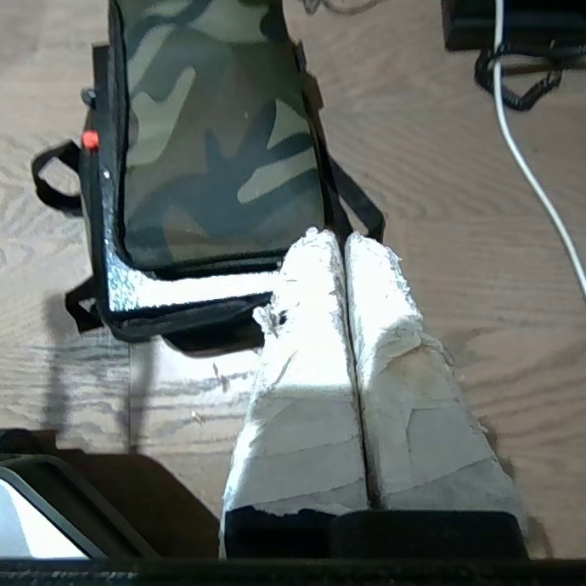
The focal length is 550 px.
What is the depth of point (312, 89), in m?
0.681
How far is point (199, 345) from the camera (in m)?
0.638
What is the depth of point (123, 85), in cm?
49.9
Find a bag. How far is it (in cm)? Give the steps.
Location: (202, 165)
Endpoints: (109, 12), (248, 312)
Size in the image = sqrt((248 - 109)^2 + (312 - 12)^2) = 331 px
Real size: about 31.8 cm
Distance from the camera = focal length * real size / size in the image = 550 * 31.8 / 331 = 52.8 cm
